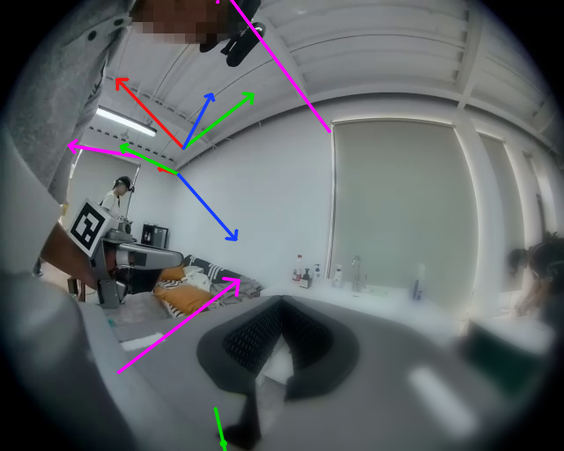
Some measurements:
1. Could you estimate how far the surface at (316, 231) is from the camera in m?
Estimated at 1.12 metres.
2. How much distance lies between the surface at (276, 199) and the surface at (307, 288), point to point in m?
They're about 0.89 metres apart.
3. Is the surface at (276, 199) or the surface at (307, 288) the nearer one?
That would be the surface at (307, 288).
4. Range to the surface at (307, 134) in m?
Around 1.30 metres.
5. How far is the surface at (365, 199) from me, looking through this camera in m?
Looks like 1.10 metres.
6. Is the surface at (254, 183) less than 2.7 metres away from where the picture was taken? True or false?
true
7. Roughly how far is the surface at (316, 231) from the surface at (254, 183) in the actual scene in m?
I get 0.93 metres.
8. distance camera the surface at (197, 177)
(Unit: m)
2.26 metres.
